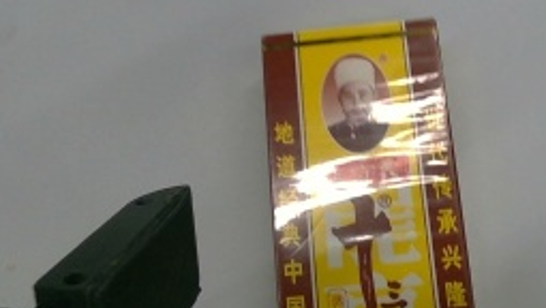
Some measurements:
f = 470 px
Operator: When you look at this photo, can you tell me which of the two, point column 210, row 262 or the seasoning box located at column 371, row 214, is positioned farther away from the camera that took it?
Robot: Point column 210, row 262.
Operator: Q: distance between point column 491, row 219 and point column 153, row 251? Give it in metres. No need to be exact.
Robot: Approx. 0.12 m.
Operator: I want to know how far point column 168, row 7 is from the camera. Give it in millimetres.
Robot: Approx. 195 mm.
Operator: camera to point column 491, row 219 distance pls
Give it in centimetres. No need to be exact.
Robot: Approx. 15 cm.
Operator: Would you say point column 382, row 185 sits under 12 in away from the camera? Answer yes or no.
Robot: Yes.
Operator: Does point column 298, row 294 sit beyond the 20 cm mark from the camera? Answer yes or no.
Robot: No.
